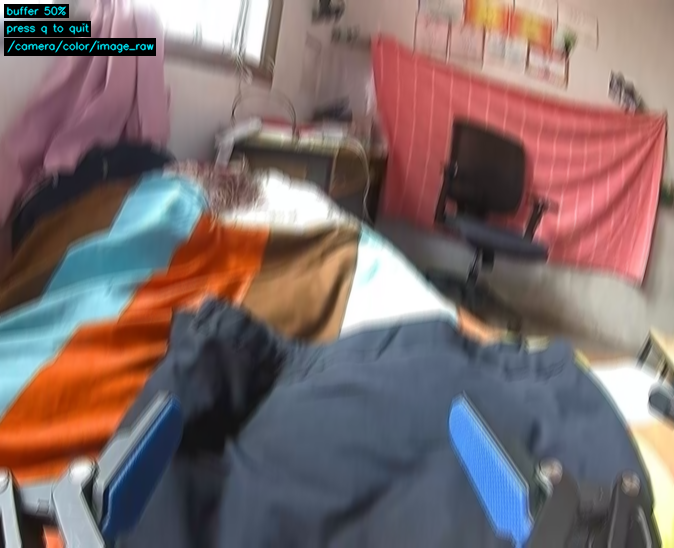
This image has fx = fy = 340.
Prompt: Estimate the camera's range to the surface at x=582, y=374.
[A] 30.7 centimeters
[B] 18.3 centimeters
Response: [A] 30.7 centimeters

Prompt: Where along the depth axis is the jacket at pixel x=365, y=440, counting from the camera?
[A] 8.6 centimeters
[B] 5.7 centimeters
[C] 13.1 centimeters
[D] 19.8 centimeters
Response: [D] 19.8 centimeters

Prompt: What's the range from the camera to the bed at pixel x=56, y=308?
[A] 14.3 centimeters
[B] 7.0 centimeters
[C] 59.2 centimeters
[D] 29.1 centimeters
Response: [D] 29.1 centimeters

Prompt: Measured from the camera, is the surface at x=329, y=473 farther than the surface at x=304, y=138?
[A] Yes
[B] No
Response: [B] No

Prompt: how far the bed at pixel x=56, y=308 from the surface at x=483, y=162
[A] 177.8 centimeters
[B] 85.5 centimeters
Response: [A] 177.8 centimeters

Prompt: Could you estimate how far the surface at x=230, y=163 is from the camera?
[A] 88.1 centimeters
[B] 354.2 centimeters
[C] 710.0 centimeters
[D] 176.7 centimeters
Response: [A] 88.1 centimeters

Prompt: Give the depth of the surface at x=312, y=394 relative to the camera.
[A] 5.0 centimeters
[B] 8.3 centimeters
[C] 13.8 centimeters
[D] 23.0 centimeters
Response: [D] 23.0 centimeters

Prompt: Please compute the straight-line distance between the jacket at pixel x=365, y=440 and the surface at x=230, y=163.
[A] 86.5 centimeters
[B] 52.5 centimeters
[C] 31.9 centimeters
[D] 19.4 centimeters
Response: [A] 86.5 centimeters

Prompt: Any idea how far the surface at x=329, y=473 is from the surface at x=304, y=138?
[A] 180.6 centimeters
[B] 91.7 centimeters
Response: [B] 91.7 centimeters

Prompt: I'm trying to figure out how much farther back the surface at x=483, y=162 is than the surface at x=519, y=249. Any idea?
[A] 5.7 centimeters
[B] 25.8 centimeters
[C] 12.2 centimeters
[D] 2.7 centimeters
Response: [B] 25.8 centimeters

